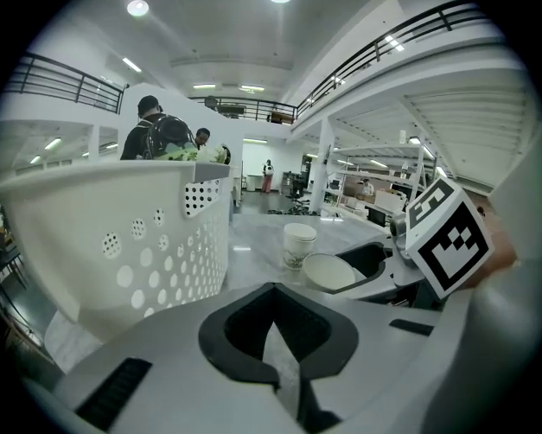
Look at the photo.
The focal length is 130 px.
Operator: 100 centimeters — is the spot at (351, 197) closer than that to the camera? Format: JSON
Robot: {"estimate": false}
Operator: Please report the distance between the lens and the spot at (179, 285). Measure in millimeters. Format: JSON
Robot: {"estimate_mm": 78}
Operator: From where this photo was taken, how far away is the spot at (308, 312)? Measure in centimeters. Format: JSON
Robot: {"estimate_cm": 6}
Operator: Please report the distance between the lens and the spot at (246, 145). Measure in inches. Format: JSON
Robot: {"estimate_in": 180}
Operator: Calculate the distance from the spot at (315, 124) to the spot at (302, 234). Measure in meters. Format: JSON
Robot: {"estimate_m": 3.72}
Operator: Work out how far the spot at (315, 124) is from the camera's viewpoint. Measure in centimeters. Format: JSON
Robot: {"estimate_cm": 288}
